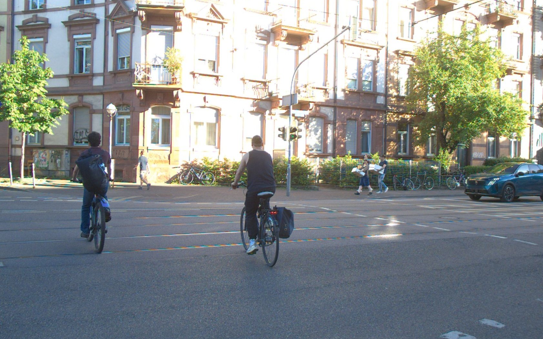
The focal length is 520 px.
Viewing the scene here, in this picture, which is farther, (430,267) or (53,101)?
(53,101)

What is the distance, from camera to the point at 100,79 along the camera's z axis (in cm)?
2813

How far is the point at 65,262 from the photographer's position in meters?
7.05

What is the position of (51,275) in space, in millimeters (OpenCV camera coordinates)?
(-2579, 1182, 6166)

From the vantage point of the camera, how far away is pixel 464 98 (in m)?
29.0

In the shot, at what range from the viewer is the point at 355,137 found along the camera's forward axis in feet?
105

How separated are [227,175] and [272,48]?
756cm

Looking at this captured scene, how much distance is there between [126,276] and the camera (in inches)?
246

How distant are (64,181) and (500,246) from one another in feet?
71.5

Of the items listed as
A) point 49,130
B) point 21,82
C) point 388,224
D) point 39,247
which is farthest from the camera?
point 49,130

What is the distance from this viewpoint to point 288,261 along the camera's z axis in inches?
295

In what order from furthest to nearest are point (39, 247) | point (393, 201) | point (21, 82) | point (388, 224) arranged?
1. point (21, 82)
2. point (393, 201)
3. point (388, 224)
4. point (39, 247)

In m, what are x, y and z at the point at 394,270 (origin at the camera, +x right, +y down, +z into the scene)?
(1.72, 1.34, 7.26)

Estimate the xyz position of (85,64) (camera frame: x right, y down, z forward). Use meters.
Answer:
(-10.22, -5.52, 28.72)

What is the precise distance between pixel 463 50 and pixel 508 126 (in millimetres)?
5407

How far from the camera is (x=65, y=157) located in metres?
28.3

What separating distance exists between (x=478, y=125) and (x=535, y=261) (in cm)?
2275

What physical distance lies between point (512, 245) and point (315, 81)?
2173 cm

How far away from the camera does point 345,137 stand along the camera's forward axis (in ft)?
102

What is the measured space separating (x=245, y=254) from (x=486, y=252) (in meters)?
4.08

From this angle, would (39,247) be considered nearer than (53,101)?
Yes

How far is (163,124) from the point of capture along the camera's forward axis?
26700 millimetres

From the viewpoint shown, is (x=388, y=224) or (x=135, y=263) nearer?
(x=135, y=263)
